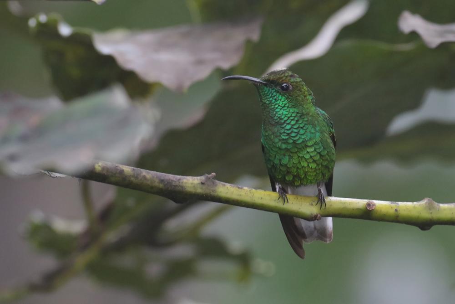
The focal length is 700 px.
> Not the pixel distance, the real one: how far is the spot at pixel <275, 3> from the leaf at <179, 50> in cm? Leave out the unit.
5.0
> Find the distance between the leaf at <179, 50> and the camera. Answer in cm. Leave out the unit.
27.7
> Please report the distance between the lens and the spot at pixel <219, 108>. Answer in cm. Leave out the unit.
26.7
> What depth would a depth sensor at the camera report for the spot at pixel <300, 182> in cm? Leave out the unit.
27.5
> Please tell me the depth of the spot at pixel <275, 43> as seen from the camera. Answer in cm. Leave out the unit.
31.0
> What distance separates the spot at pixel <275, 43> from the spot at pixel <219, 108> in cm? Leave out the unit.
5.9
